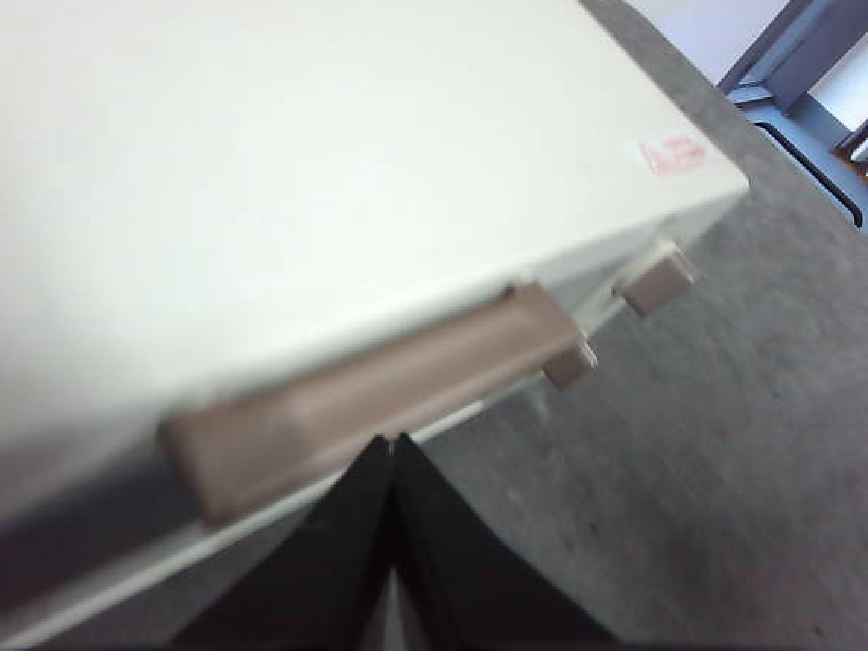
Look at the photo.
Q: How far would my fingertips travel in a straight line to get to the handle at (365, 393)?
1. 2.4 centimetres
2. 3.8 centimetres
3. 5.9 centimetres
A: 3
